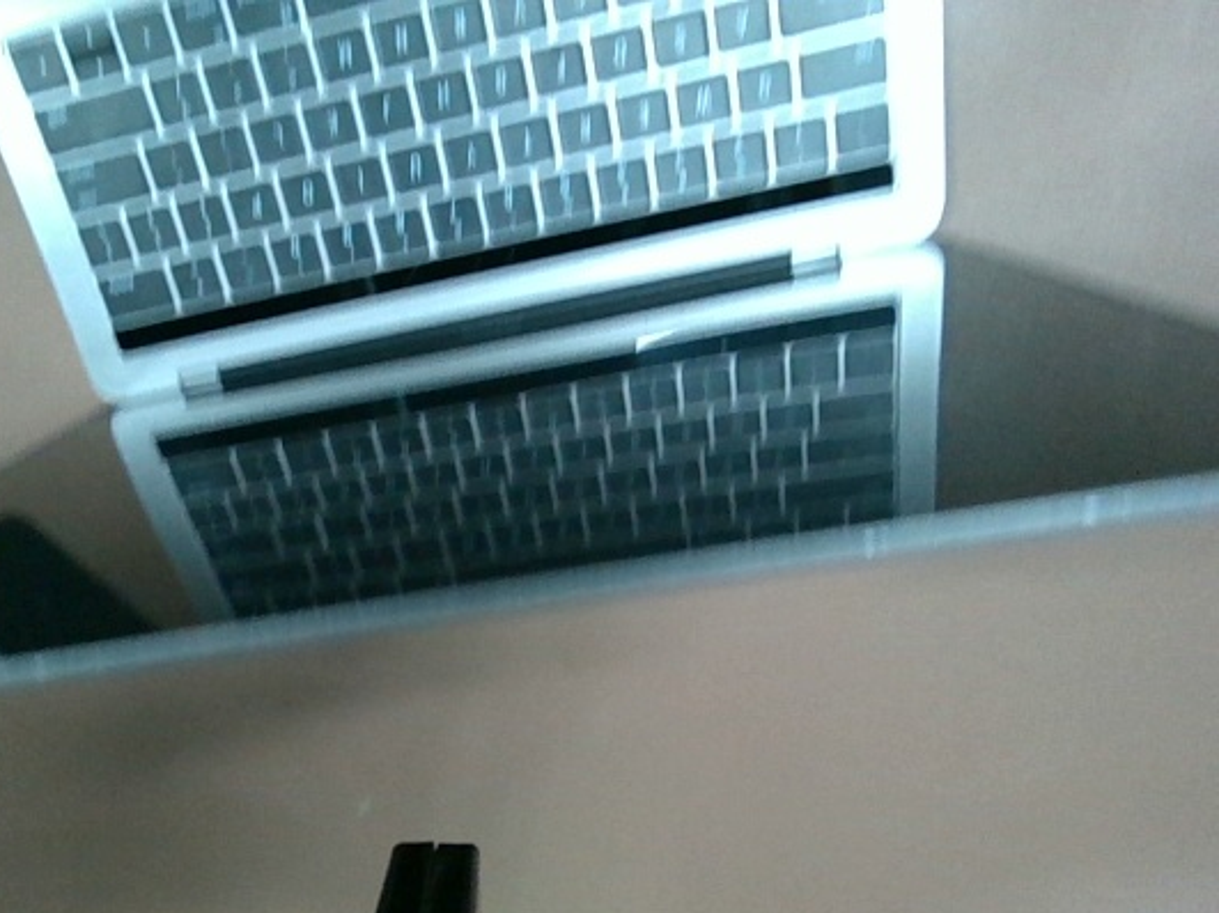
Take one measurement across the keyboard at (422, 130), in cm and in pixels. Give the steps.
Real size ≈ 26.9 cm
Edges: (60, 176), (885, 73)
Size in pixels = √((885 − 60)² + (176 − 73)²) = 831 px
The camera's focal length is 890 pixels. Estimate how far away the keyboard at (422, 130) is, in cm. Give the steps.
Depth = focal length × real size ÷ size in pixels = 890 × 26.9 ÷ 831 = 28.8 cm
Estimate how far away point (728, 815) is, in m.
0.391
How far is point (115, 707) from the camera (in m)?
0.397
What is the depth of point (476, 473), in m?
0.335
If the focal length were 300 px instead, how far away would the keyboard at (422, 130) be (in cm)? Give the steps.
Depth = focal length × real size ÷ size in pixels = 300 × 26.9 ÷ 831 = 9.7 cm
